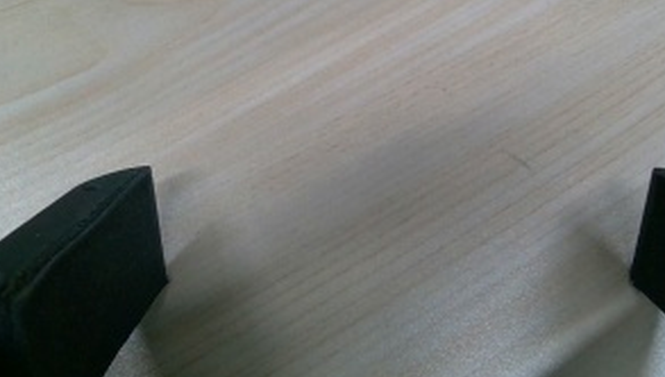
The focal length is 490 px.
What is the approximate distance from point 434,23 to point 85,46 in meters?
0.099

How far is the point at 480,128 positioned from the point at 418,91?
19mm

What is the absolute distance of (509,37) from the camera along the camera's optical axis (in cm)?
13.9

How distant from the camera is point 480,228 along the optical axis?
11.7 cm

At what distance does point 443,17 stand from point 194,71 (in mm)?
73

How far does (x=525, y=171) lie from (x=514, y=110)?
0.059 feet

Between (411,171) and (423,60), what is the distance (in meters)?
0.035

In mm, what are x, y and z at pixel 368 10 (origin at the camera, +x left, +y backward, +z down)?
(-11, -143, -53)

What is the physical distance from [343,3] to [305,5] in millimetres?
11

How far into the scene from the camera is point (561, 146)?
12.5 centimetres

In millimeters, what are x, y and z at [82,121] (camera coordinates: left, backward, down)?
(64, -129, -17)

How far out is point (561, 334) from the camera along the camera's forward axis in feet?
0.353

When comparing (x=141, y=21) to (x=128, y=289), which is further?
(x=141, y=21)

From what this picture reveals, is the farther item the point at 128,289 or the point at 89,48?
the point at 89,48

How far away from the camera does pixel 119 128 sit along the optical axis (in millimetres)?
128

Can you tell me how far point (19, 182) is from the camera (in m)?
0.122

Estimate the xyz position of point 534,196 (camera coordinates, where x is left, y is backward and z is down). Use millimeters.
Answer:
(-50, -120, 2)

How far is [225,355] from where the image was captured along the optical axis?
0.107 meters

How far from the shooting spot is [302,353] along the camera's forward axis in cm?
10.7

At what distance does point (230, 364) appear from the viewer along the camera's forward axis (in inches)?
4.17

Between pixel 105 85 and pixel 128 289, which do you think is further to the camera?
pixel 105 85
